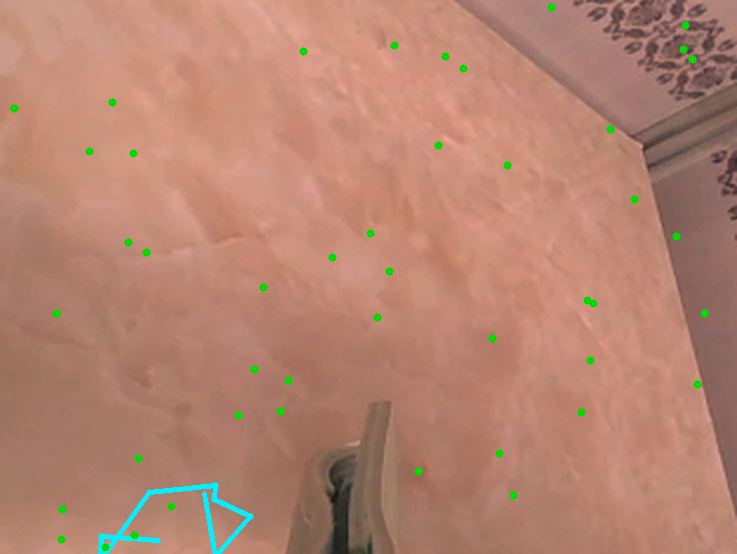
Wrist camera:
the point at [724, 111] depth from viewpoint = 84 cm
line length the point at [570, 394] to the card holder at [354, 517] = 49 cm
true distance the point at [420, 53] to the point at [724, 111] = 39 cm
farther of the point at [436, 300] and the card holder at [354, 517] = the point at [436, 300]
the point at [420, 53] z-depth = 58 cm
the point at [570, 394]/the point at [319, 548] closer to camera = the point at [319, 548]
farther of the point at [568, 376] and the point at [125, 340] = the point at [568, 376]
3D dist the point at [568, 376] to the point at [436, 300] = 13 cm
